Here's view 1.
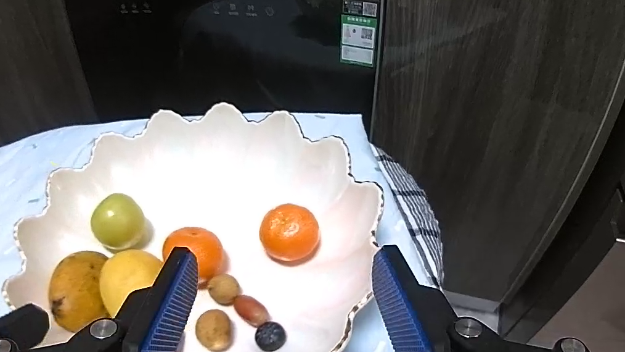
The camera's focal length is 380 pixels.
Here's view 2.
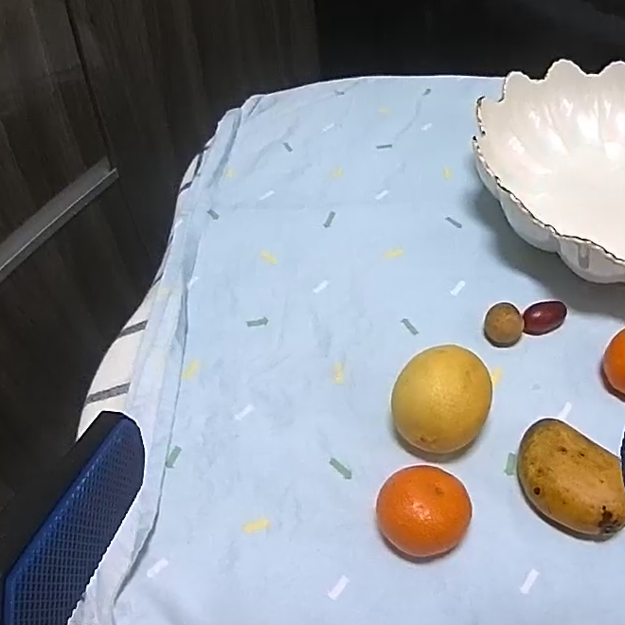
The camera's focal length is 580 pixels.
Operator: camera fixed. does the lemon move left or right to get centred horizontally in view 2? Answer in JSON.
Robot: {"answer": "left"}
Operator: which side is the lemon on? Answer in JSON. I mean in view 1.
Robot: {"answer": "left"}
